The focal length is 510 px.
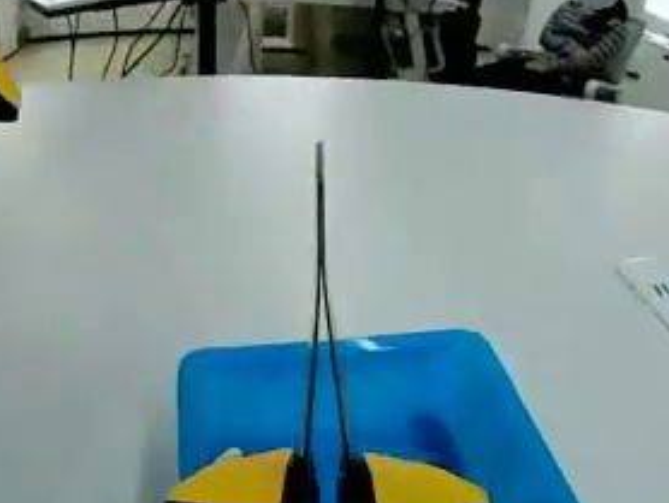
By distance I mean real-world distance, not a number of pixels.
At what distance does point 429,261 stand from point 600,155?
0.36 metres

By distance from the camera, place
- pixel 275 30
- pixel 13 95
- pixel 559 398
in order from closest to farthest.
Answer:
pixel 13 95 < pixel 559 398 < pixel 275 30

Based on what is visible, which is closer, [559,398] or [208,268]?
[559,398]

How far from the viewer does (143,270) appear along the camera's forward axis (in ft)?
0.96

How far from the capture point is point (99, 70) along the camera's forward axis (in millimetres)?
3000

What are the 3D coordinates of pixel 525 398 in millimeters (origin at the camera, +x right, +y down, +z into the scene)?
(97, 76, 240)

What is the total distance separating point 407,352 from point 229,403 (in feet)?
0.24

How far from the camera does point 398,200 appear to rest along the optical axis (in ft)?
1.30

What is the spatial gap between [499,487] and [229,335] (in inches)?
6.01

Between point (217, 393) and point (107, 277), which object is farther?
point (107, 277)

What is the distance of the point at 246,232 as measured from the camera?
1.119 feet

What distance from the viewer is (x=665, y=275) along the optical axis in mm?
347

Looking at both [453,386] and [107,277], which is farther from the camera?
[107,277]

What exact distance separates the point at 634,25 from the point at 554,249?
6.682 feet

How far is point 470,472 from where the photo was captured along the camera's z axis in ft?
0.63

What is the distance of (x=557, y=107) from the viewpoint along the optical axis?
2.324 ft

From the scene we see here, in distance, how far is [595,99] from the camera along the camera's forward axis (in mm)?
1758

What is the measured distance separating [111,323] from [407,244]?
7.85 inches

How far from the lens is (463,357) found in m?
0.20

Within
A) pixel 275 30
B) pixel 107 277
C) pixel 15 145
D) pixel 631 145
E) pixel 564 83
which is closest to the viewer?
pixel 107 277

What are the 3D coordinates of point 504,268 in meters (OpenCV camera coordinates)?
(0.116, 0.012, 0.335)

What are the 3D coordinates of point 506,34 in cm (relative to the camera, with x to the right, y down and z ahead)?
(157.6, -196.1, 414.8)

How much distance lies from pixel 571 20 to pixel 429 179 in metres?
2.00
